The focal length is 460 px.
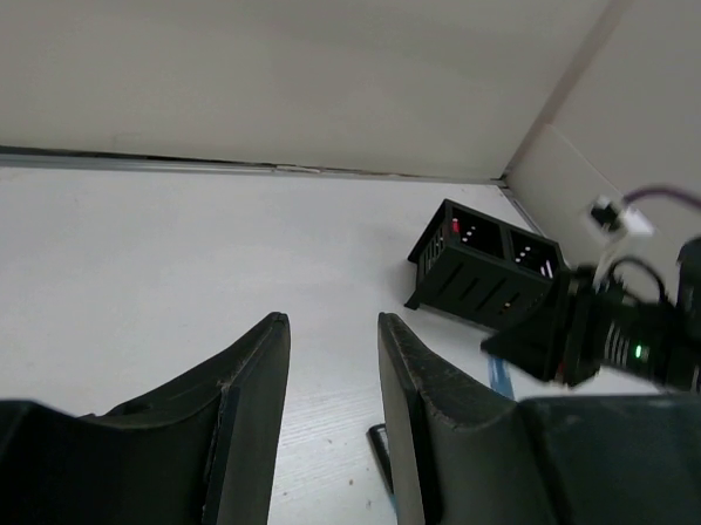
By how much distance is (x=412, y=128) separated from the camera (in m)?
0.860

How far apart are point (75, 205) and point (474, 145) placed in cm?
73.6

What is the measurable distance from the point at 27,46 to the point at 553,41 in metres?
0.820

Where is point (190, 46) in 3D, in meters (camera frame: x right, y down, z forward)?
(-0.212, -0.286, 0.607)

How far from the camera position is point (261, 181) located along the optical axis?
74.9 cm

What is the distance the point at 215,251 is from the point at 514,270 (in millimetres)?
392

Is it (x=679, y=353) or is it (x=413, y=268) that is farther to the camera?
(x=413, y=268)

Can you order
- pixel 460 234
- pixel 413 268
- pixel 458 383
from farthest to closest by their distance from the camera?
pixel 413 268, pixel 460 234, pixel 458 383

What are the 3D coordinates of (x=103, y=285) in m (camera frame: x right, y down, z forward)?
(-0.283, 0.026, 0.521)

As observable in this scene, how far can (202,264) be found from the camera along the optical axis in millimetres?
591

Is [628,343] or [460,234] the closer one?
[628,343]

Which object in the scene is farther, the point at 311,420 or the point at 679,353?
the point at 311,420

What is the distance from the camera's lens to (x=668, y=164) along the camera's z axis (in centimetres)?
77.0

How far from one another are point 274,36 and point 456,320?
481 mm

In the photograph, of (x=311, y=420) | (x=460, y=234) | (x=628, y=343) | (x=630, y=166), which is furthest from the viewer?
(x=630, y=166)

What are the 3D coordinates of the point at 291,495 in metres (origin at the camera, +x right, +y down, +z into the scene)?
(-0.058, 0.227, 0.441)

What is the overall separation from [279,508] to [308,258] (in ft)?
1.103

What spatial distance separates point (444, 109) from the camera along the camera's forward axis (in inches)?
33.71

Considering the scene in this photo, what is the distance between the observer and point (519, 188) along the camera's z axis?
3.455 ft

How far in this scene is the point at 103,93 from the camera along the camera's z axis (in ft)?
1.999

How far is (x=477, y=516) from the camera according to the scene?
0.048 m

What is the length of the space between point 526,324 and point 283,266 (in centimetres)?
34.7

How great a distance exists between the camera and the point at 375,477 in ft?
1.580
